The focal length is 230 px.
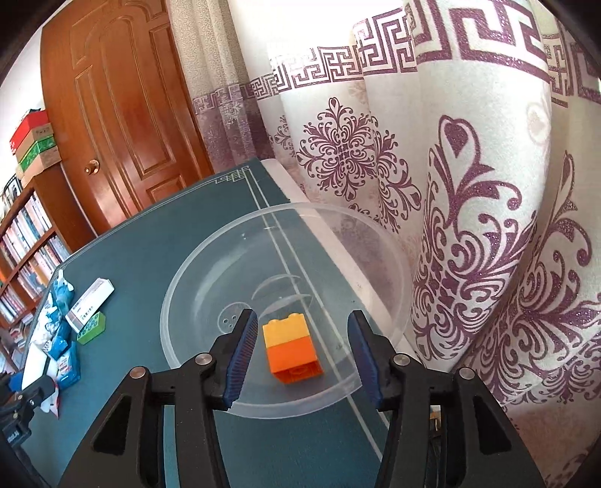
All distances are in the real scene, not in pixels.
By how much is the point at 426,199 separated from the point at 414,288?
0.07 m

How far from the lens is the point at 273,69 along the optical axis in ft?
0.70

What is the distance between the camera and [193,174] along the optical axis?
933 mm

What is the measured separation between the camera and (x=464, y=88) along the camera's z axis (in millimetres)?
42

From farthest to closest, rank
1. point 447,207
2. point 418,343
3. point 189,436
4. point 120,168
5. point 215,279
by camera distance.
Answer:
point 120,168 > point 215,279 > point 418,343 > point 447,207 > point 189,436

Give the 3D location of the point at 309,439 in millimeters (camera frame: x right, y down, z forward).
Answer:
(5, 126, 121)

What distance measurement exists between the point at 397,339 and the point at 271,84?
0.47 m

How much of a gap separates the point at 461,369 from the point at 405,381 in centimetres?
2.5

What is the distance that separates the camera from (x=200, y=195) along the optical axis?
1.491 ft

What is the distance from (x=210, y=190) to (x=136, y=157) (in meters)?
0.70

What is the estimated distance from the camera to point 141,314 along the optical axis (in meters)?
0.24

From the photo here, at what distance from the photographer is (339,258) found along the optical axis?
0.24 metres

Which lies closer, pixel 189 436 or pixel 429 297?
pixel 189 436

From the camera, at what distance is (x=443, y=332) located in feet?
0.35

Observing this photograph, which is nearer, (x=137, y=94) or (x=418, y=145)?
(x=418, y=145)

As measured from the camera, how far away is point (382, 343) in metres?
0.09

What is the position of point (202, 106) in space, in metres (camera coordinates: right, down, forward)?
(-0.253, -0.378, 0.460)

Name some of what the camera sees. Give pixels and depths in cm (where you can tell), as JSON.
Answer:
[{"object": "clear bowl", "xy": [188, 293]}, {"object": "orange-and-yellow toy brick", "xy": [291, 349], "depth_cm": 14.3}]
